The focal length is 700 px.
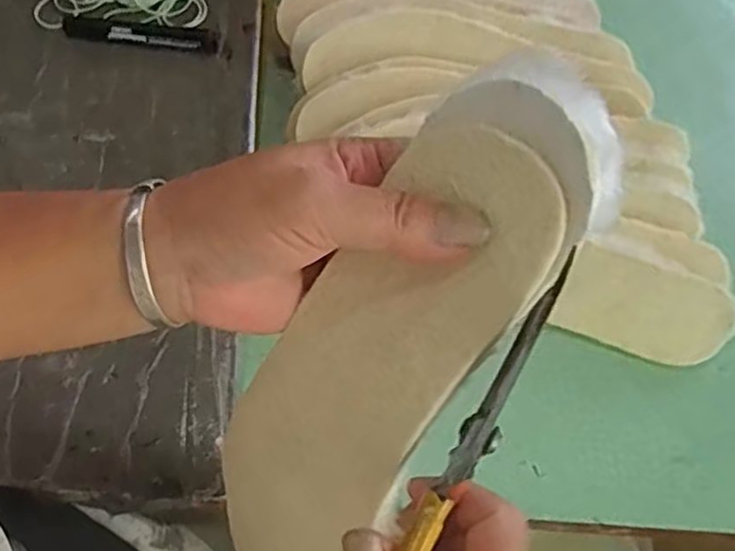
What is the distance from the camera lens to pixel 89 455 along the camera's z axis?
42.7 cm

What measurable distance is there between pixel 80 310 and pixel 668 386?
454 mm

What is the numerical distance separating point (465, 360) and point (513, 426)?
30.6cm

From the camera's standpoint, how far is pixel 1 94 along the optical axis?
562 millimetres

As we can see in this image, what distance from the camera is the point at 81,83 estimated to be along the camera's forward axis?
1.908ft

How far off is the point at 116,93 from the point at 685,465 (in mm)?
524

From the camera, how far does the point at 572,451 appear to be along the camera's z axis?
53.3cm

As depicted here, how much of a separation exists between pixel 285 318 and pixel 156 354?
8.65 inches

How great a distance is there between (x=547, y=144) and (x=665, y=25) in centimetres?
57.2

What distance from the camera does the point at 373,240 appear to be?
0.807 ft

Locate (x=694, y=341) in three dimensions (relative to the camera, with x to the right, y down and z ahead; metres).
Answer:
(0.227, 0.050, 0.567)

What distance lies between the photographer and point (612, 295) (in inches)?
21.92

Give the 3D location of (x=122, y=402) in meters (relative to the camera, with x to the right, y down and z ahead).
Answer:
(-0.166, 0.087, 0.448)

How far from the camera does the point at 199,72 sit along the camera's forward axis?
593mm

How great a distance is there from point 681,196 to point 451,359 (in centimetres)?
40.4

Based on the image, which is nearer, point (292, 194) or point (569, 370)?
point (292, 194)

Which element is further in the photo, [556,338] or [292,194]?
[556,338]

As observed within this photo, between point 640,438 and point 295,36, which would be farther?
point 295,36

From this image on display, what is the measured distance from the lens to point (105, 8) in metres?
0.613

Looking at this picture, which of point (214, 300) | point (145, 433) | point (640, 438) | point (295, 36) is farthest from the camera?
point (295, 36)

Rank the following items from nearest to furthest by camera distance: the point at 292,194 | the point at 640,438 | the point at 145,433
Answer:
the point at 292,194 → the point at 145,433 → the point at 640,438

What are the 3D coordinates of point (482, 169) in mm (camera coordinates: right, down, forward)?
(36, -35, 250)

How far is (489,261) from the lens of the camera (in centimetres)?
25.1
